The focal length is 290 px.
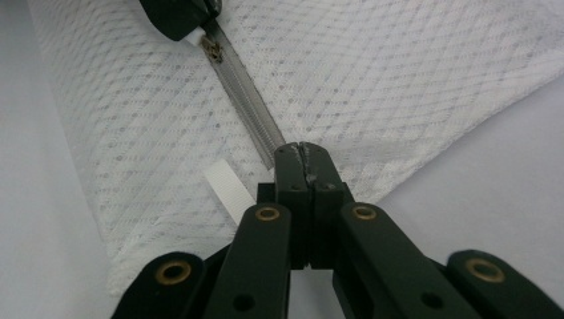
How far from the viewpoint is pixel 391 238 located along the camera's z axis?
62 millimetres

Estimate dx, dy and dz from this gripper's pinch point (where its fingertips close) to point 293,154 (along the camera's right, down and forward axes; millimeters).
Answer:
(-5, -10, -19)

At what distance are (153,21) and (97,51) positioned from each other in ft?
0.109

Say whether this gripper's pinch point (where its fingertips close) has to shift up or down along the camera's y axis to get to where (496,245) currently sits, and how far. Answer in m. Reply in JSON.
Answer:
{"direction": "down", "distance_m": 0.020}

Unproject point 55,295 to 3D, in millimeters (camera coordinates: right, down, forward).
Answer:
(-84, 51, 107)

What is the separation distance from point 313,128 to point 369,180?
0.027 metres

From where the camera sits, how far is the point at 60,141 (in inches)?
5.58

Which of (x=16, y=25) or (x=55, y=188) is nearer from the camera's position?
(x=55, y=188)

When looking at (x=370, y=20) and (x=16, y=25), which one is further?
(x=16, y=25)

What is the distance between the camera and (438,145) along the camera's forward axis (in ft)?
0.360

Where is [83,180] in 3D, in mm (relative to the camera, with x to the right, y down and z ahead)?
(-79, 8, 115)

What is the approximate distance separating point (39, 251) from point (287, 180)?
11.1 centimetres

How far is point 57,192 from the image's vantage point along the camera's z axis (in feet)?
0.422

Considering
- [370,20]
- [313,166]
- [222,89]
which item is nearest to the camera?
[313,166]

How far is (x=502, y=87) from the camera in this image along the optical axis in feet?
0.394

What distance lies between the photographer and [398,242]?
6.0cm

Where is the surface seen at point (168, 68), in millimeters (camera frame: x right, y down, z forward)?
(-49, -40, 125)

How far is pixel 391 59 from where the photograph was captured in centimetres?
13.0

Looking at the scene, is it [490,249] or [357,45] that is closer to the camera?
[490,249]

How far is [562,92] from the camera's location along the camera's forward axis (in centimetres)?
11.7

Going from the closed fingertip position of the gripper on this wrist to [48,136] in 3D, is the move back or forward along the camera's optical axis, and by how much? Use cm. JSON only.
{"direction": "forward", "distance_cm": 3.2}

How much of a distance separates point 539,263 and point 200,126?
122 mm

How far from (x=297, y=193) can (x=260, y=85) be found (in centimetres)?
5.6

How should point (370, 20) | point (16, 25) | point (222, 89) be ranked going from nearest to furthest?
1. point (222, 89)
2. point (370, 20)
3. point (16, 25)

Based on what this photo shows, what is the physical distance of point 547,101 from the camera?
11.6 cm

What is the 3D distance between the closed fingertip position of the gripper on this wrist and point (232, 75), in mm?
52
